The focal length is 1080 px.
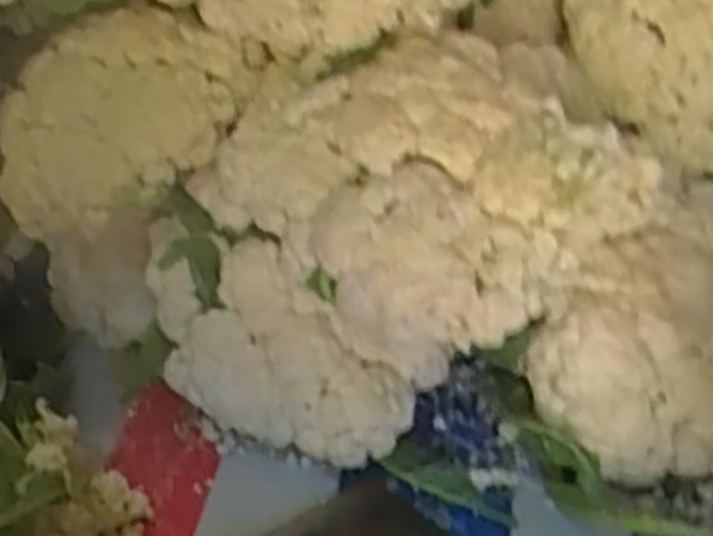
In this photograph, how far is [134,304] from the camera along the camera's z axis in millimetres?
620

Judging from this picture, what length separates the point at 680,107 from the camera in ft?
2.205

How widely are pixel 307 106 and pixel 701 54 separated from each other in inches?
10.22

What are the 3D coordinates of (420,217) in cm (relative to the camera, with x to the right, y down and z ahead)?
(2.8, -2.2, 51.2)

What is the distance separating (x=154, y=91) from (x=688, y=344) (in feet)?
0.984

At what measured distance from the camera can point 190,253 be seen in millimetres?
553

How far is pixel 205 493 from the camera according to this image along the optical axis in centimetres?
55.7

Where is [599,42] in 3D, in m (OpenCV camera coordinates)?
(0.140, -0.130, 0.676)

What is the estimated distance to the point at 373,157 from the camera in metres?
0.539

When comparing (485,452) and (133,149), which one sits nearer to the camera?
(133,149)

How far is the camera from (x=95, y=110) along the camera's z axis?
554 millimetres

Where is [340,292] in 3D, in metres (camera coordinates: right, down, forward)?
(-0.008, 0.012, 0.519)

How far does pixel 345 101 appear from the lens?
21.54 inches

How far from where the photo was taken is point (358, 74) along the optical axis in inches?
21.74

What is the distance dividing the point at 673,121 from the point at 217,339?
307 mm

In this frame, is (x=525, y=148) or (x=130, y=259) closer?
(x=525, y=148)

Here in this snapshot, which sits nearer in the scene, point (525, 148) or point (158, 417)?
point (525, 148)

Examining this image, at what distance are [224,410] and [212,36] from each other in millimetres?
197

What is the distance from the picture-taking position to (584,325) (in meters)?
0.542

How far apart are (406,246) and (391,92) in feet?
0.277

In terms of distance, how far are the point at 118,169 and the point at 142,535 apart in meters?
0.186
